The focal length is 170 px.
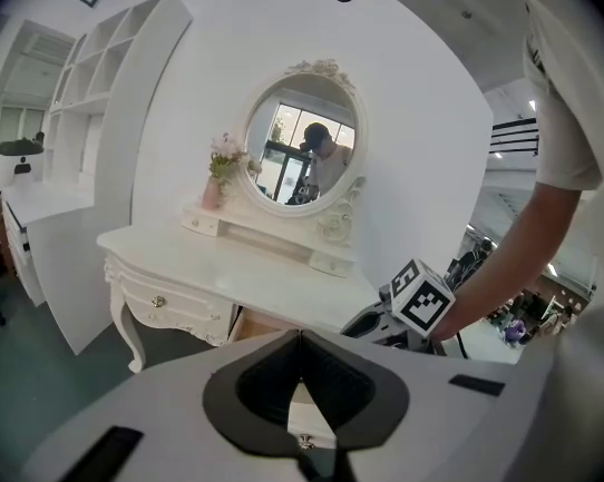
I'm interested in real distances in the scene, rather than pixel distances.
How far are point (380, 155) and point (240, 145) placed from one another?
57.9cm

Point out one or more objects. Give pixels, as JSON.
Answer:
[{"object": "oval mirror", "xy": [301, 141]}]

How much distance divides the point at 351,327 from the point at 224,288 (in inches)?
11.94

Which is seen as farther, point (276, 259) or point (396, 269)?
point (396, 269)

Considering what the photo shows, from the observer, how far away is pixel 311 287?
52.4 cm

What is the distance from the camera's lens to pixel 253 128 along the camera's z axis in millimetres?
642

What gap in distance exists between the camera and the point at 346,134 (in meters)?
0.644

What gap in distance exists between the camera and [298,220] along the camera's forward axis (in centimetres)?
71.7

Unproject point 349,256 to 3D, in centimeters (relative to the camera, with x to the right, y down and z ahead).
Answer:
(19.3, 6.3, 66.9)

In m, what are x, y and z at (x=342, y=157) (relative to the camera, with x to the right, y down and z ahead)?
(0.172, -0.358, 0.669)

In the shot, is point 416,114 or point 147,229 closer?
point 147,229

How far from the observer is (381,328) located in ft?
0.729

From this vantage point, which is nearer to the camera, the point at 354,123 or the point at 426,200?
the point at 354,123

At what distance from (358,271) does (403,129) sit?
2.326 ft

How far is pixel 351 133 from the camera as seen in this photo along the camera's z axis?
637 millimetres

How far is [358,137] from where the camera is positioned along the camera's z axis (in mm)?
618

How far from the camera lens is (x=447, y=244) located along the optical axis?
785 millimetres

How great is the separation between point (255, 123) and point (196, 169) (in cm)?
33.7
